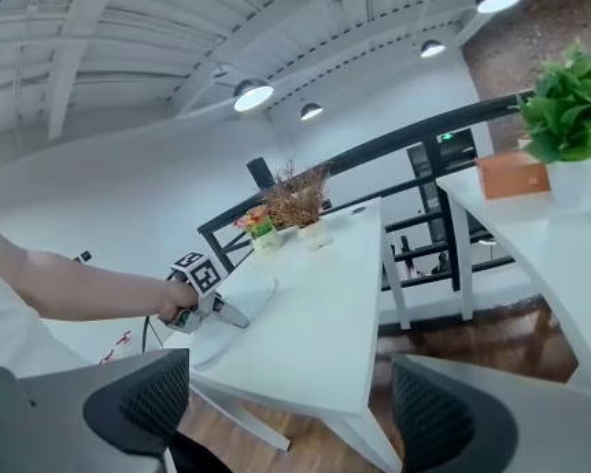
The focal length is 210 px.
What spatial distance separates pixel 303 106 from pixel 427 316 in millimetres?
5902

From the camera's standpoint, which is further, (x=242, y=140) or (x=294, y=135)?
(x=294, y=135)

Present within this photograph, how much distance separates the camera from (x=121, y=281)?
0.29m

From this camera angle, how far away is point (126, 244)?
2106mm

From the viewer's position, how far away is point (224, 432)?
2.986 feet

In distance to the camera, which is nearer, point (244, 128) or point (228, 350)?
point (228, 350)

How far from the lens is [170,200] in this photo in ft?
9.14

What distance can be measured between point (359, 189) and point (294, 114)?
2831 mm

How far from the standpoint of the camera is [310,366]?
280 millimetres

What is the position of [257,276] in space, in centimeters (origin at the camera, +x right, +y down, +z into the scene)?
(-13.8, 14.2, 72.3)

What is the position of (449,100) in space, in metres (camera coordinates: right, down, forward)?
(3.813, -3.491, 4.081)

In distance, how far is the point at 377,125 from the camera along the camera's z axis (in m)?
4.90

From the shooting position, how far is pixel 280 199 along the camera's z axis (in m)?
0.60

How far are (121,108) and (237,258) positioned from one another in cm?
308.1

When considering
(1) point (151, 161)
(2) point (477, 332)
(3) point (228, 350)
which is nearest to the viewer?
(3) point (228, 350)

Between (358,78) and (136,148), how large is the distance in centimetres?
515.3

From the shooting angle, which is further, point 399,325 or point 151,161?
point 151,161

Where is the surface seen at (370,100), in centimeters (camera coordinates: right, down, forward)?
(190.3, -348.9, 470.0)

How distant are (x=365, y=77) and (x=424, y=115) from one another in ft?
5.74

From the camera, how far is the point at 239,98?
2.27m

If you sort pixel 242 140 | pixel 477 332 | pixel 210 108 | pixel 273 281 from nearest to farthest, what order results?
pixel 273 281
pixel 477 332
pixel 210 108
pixel 242 140

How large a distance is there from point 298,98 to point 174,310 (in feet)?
20.76

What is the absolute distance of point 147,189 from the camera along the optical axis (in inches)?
98.51
